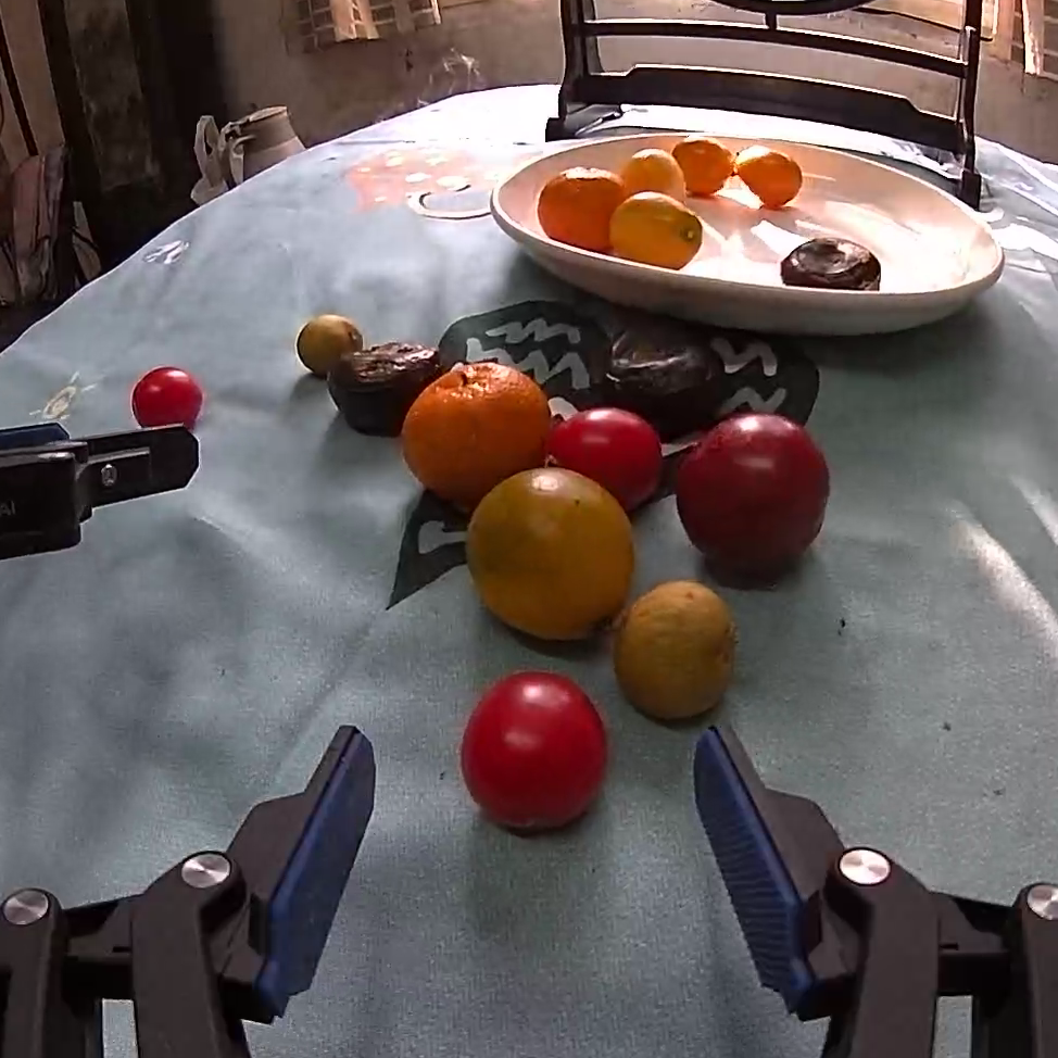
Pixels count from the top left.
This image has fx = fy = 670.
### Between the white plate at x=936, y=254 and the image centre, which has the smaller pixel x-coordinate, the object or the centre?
The centre.

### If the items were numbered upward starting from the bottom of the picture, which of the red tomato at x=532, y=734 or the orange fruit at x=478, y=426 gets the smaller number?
The red tomato.

